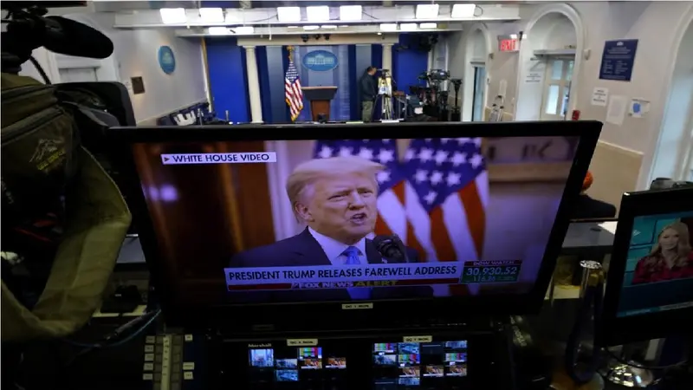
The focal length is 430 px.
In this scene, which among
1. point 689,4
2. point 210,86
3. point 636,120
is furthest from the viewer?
point 210,86

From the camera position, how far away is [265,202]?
796mm

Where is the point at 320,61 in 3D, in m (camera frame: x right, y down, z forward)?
(-0.57, -2.97, 9.64)

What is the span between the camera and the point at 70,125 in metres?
0.77

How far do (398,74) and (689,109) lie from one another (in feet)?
22.8

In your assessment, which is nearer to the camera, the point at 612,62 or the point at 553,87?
the point at 612,62

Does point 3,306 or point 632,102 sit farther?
point 632,102

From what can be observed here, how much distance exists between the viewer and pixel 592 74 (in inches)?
171

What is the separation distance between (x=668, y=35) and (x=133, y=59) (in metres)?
5.65

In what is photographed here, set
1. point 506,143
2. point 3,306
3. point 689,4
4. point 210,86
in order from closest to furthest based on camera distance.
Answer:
1. point 3,306
2. point 506,143
3. point 689,4
4. point 210,86

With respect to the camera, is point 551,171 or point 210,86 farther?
point 210,86

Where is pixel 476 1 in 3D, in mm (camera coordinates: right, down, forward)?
(1536, -2281, 5082)

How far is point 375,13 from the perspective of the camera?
5.57 meters

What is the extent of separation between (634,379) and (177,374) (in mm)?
1163

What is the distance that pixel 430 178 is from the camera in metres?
0.79

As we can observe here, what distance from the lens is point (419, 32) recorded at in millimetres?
9070

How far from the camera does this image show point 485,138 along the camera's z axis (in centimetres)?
75

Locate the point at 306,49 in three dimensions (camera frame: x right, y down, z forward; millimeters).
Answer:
(-886, -3190, 9484)

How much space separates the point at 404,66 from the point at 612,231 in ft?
30.1

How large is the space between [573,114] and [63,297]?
4.88 m

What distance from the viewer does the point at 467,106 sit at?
8414 mm

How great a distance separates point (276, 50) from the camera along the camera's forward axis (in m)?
9.42

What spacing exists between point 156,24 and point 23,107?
17.1 ft
